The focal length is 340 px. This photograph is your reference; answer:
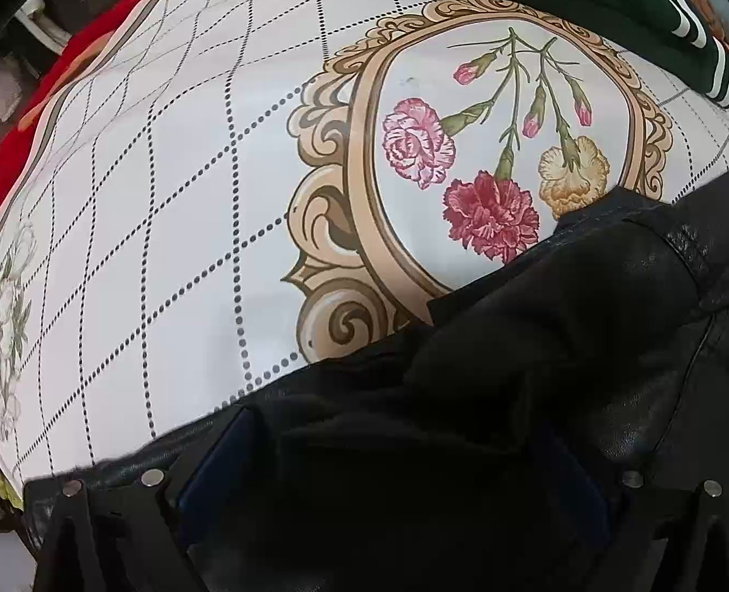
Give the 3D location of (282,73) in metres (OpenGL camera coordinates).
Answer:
(-0.051, 0.131, -0.162)

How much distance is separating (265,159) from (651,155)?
0.230 metres

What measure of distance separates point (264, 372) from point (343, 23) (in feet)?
0.735

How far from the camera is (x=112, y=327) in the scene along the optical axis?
0.464 ft

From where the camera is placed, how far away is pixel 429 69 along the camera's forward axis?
0.152 metres

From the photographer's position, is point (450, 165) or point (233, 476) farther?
point (450, 165)

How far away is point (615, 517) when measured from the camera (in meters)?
0.043

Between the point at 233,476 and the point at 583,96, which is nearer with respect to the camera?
the point at 233,476

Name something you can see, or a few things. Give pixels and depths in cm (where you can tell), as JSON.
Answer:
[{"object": "black leather jacket", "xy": [576, 333]}, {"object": "flowered bed sheet", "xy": [168, 212], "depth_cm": 15.1}]

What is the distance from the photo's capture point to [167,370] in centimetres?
13.6

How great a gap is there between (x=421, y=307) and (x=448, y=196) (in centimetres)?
5.4

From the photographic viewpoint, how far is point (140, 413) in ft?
0.436

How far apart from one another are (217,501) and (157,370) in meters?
0.089

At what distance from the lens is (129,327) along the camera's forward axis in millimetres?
141

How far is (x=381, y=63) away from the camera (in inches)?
6.18

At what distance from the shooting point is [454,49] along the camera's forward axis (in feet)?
0.510

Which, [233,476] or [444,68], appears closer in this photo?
[233,476]

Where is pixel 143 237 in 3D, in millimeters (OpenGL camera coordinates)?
(-120, 33, -150)
